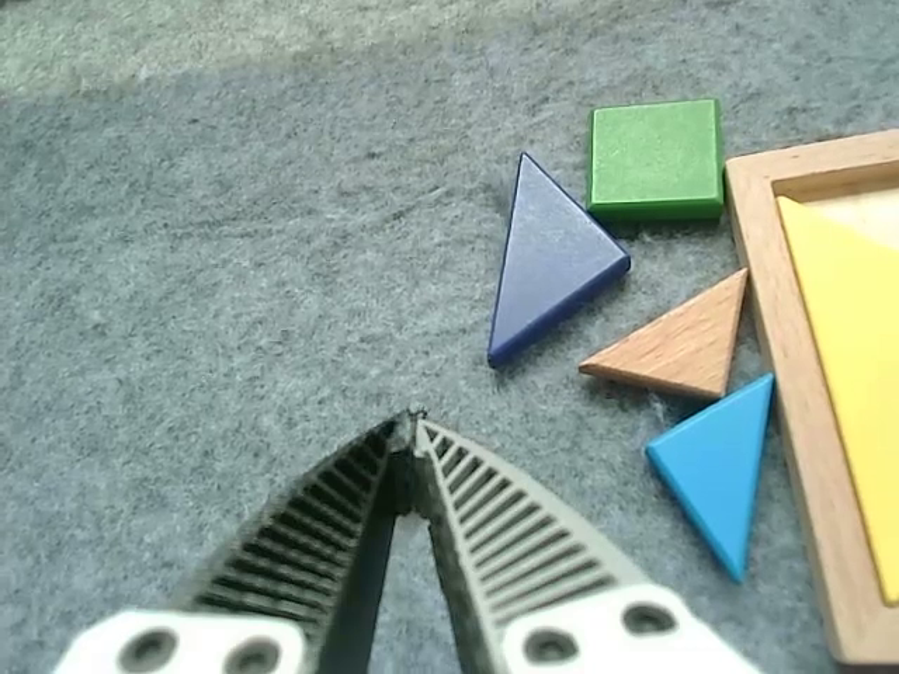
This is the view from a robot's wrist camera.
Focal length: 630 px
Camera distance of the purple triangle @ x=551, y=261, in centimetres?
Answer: The depth is 16.9 cm.
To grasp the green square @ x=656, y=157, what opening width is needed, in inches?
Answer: It's about 1.4 in across.
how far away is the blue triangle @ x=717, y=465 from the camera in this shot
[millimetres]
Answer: Somewhere near 141 mm.
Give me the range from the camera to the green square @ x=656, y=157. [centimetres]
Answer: About 17.1 cm from the camera.
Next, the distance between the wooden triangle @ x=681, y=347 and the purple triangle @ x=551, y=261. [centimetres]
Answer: 4.0 cm
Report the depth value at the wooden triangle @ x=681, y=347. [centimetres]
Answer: Its depth is about 15.2 cm.
